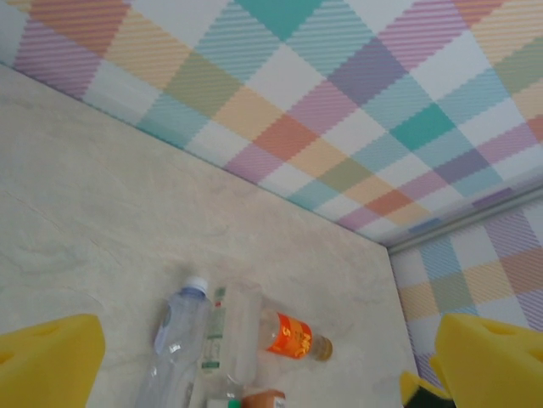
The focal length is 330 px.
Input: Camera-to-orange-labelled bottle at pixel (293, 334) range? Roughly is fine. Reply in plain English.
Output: 49 cm, roughly.
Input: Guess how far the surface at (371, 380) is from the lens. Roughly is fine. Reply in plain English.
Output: It's about 66 cm away.
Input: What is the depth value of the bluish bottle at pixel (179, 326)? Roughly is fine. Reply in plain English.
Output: That's 39 cm.
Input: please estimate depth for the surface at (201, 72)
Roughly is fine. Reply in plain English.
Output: It's about 48 cm away.
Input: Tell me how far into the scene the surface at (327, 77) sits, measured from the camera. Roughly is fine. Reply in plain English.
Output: It's roughly 50 cm from the lens.
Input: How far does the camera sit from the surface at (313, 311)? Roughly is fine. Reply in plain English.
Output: Approximately 64 cm.
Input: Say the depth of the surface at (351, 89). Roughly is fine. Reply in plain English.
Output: About 52 cm.
